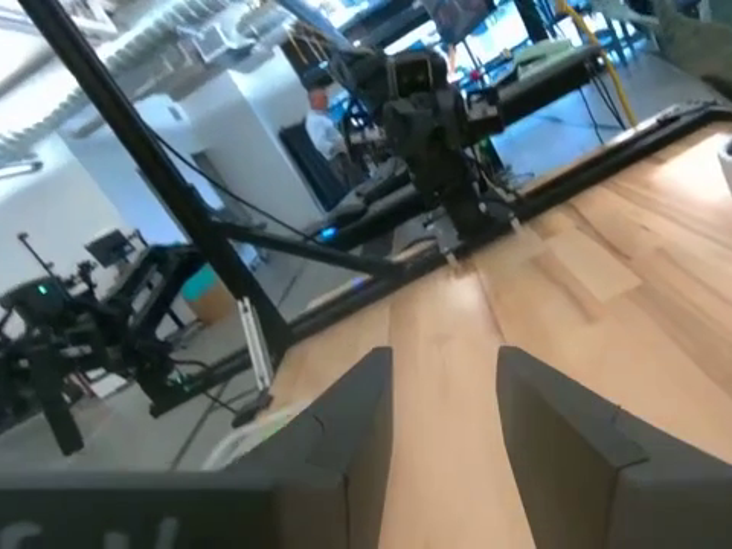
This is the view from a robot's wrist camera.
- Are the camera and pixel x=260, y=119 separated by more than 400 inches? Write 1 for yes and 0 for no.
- 0
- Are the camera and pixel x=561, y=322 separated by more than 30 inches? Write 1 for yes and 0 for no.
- 0
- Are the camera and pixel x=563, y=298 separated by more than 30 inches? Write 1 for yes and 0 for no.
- 0
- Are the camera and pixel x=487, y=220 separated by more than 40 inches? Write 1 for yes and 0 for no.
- 0
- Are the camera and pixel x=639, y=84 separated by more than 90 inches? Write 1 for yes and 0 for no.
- 1
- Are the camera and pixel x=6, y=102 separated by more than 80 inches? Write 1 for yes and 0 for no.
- 1
